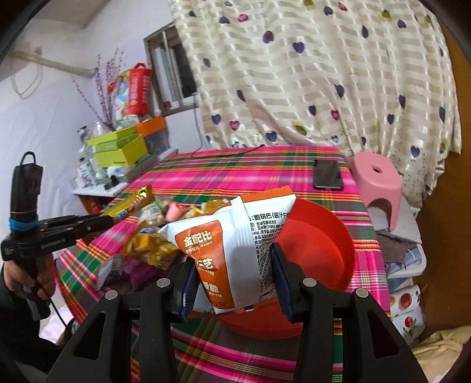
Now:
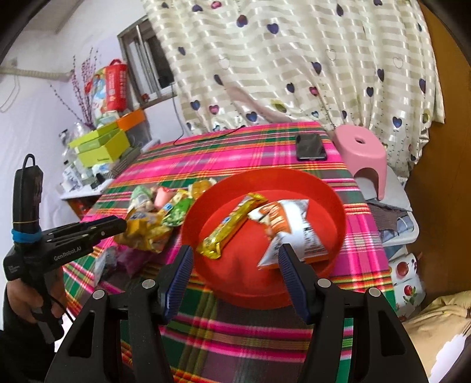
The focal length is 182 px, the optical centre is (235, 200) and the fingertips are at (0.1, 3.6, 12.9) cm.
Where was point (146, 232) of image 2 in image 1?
[154, 248]
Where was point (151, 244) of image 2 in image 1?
[158, 260]
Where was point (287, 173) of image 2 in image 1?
[302, 204]
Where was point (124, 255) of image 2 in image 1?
[131, 267]
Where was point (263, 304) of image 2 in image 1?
[262, 335]
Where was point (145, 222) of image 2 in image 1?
[154, 238]
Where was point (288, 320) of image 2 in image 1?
[285, 352]
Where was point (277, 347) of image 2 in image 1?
[273, 376]
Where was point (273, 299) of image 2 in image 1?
[272, 331]
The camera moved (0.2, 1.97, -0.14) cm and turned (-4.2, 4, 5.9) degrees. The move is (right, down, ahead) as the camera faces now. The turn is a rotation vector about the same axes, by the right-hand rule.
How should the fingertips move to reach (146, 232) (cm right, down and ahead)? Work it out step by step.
In image 1: (154, 248)
Lens distortion: too large to triangulate
Depth ≈ 25.1 cm
Right of the camera ≈ -13.6 cm
Down from the camera ≈ 5.0 cm
Offset = (right, down, depth) - fingertips = (-13.6, 5.0, 25.1) - (0.1, 3.6, 12.9) = (-13.7, 1.4, 12.2) cm
Is that point where the fingertips would close? no
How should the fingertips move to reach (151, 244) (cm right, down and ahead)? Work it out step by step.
In image 1: (158, 260)
Lens distortion: too large to triangulate
Depth ≈ 24.7 cm
Right of the camera ≈ -12.6 cm
Down from the camera ≈ 6.6 cm
Offset = (right, down, depth) - fingertips = (-12.6, 6.6, 24.7) - (0.1, 3.6, 12.9) = (-12.7, 3.0, 11.8) cm
Is that point where the fingertips would close? no
